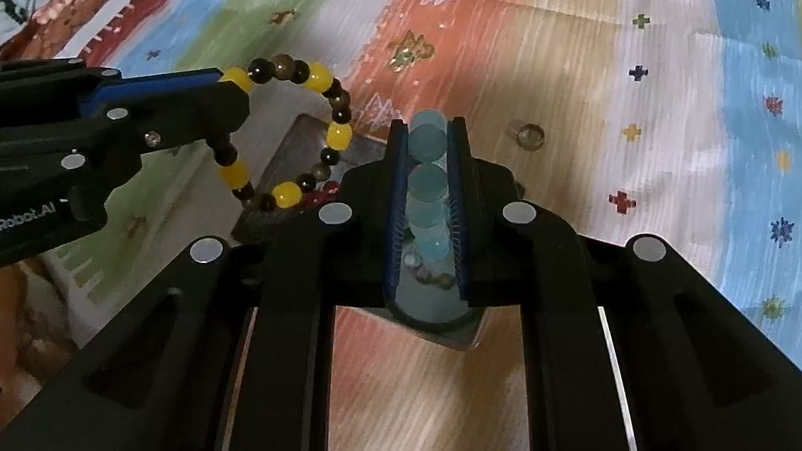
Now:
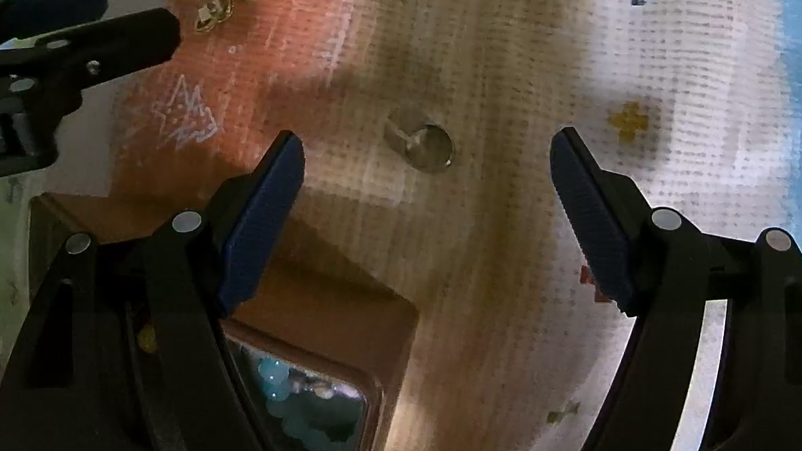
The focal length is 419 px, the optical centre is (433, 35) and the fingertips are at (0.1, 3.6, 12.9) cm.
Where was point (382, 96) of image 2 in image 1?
[505, 114]
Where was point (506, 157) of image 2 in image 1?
[569, 146]
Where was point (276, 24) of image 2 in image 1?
[446, 74]
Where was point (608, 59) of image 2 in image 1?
[621, 105]
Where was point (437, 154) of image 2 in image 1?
[534, 142]
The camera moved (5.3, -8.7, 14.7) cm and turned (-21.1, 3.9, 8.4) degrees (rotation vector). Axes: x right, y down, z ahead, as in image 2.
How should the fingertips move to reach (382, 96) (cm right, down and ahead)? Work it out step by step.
In image 1: (505, 114)
Lens distortion: small
Without the rotation = (505, 114) rotated by (21.1, -3.9, -8.4) degrees = (475, -51)
Shift in y = -51 − 96 = -147 px
Pixels from centre = -51 − 35 = -86 px
Depth = (focal length × move down − pixels from centre × move ahead) / shift = (419 × (-8.7) − (-86) × 14.7) / (-147) = (-3645.3 − (-1264.2)) / (-147) = -2381.1 / (-147) = 16.2 cm
Right of the camera = (x − centre x) × depth / focal length = (382 − 433) × 16.2 / 419 = -2.0 cm
Down from the camera = (y − centre y) × depth / focal length = (96 − 35) × 16.2 / 419 = 2.4 cm
From the fingertips = (right, down, depth) − fingertips = (-2.0, 2.4, 16.2) − (0.1, 3.6, 12.9) = (-2.1, -1.2, 3.3) cm
Would closing now pinch that exact spot? no
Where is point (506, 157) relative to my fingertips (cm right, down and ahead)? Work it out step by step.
In image 1: (569, 146)
Lens distortion: small
Without the rotation = (569, 146) rotated by (21.1, -3.9, -8.4) degrees = (539, -29)
Shift in y = -29 − 157 = -186 px
Pixels from centre = -29 − 35 = -64 px
Depth = (focal length × move down − pixels from centre × move ahead) / shift = (419 × (-8.7) − (-64) × 14.7) / (-186) = (-3645.3 − (-940.8)) / (-186) = -2704.5 / (-186) = 14.5 cm
Right of the camera ≈ 2.7 cm
Down from the camera ≈ 4.4 cm
From the fingertips = (right, down, depth) − fingertips = (2.7, 4.4, 14.5) − (0.1, 3.6, 12.9) = (2.6, 0.8, 1.6) cm
Would closing now pinch that exact spot? maybe
